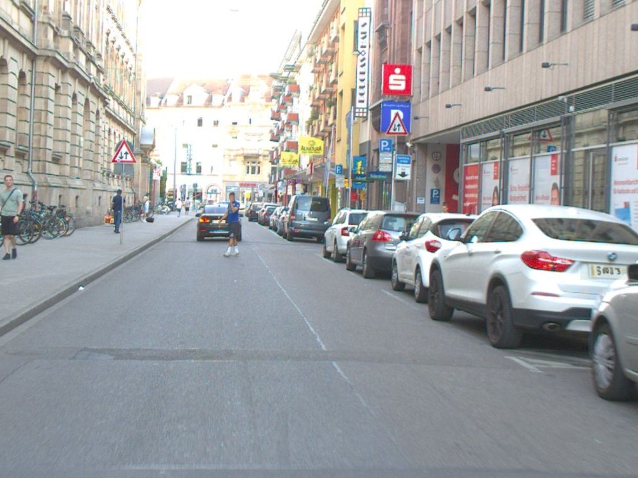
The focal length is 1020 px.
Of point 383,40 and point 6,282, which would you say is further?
point 383,40

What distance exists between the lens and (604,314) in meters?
9.06

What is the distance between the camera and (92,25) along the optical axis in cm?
5080

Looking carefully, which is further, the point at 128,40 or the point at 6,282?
the point at 128,40

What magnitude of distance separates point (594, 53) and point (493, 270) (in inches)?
449

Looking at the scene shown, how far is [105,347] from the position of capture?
10.9 metres

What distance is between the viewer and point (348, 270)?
2541cm

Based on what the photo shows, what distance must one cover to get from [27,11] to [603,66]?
74.1 ft

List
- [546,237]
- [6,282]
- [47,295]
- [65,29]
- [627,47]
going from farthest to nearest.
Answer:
1. [65,29]
2. [627,47]
3. [6,282]
4. [47,295]
5. [546,237]

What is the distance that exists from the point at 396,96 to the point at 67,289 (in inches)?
1081

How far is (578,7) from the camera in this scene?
2384cm

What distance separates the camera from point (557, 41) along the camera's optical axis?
24776mm

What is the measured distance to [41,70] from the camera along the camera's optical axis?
38.4 meters

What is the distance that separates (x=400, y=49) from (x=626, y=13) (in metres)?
24.4

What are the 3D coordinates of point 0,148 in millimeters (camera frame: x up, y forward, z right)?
(2814, 32806, -10441)

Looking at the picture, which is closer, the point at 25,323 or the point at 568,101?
the point at 25,323

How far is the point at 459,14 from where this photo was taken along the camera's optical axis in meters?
34.9

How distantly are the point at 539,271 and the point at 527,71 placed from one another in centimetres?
1656

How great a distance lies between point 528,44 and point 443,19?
10490 mm

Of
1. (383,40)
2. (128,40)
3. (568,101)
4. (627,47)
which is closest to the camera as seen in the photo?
(627,47)

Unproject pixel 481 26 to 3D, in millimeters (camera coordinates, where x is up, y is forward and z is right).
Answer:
(6360, 32268, 5094)

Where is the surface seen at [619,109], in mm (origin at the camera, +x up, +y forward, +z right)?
(2482, 20849, 6005)

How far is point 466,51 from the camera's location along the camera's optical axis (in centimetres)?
3394
